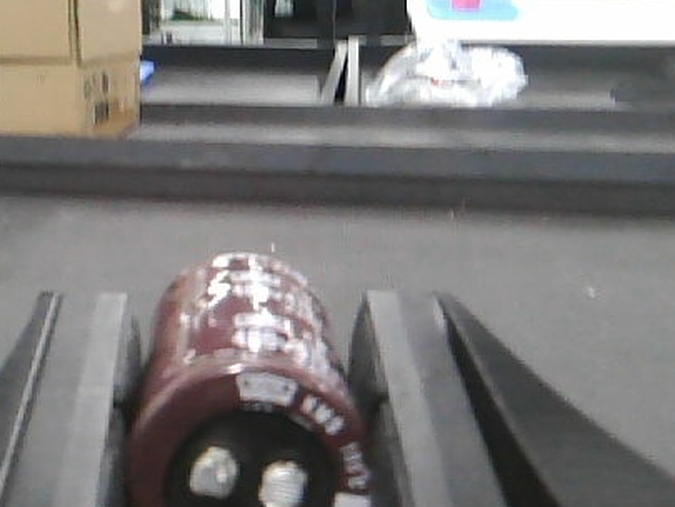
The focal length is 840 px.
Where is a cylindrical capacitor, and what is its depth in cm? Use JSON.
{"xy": [245, 389], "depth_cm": 10.6}
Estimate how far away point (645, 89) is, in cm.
159.0
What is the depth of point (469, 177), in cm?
90.5
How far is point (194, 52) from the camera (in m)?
1.821
